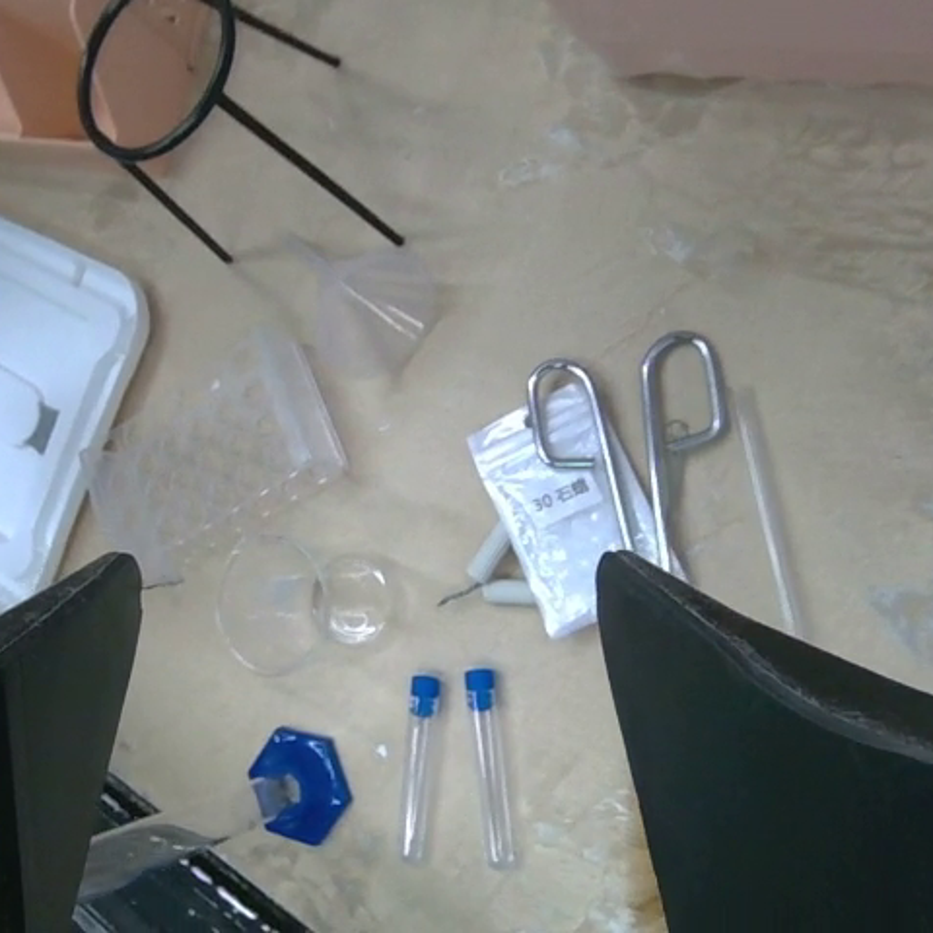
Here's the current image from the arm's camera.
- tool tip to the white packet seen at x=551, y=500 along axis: 135mm
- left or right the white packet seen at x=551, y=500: right
